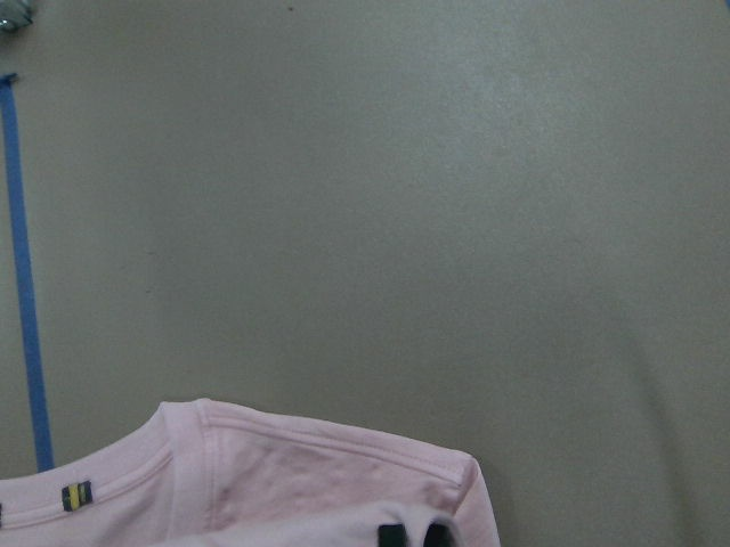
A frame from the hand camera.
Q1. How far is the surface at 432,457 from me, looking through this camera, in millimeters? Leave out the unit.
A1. 241

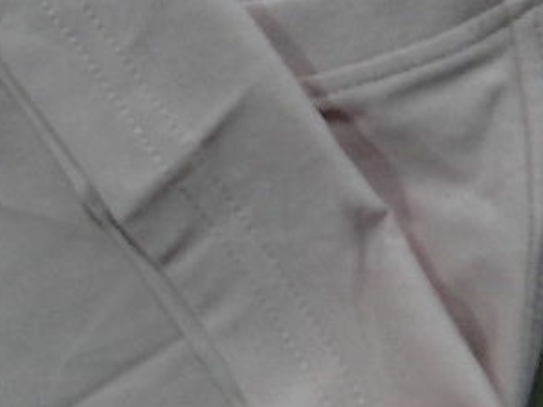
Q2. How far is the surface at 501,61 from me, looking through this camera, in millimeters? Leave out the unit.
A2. 156

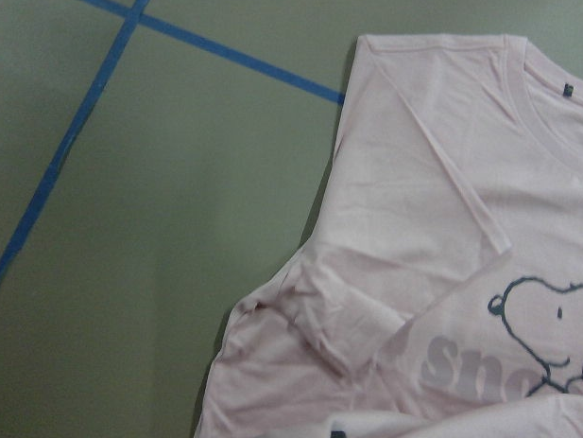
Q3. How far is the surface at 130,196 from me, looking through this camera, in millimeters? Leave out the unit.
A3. 328

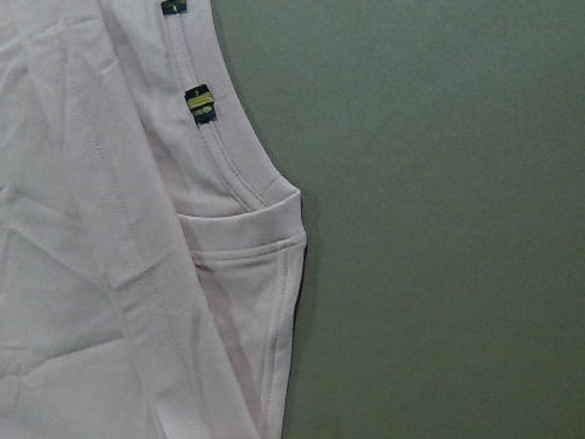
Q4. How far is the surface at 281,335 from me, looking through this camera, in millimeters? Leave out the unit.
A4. 280

